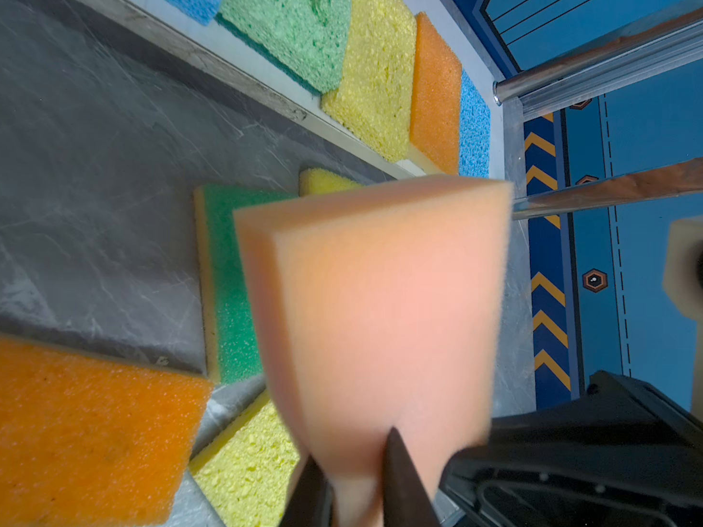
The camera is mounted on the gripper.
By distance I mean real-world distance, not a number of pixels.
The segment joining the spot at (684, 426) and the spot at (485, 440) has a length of 7.5 cm.
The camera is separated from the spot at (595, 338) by 66.1 cm.
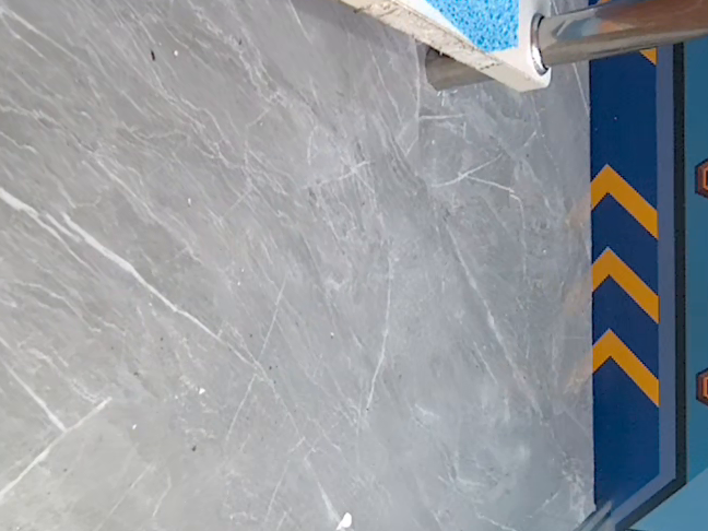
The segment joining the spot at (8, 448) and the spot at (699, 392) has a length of 73.6 cm.
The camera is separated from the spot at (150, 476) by 26.1 cm.
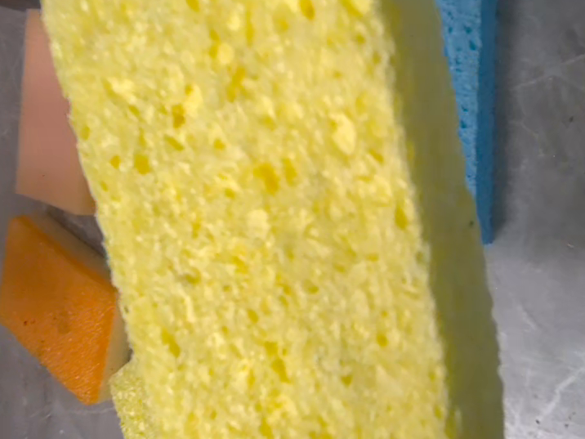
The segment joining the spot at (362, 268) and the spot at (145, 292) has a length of 5.5 cm.
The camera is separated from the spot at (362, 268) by 7.7 cm.
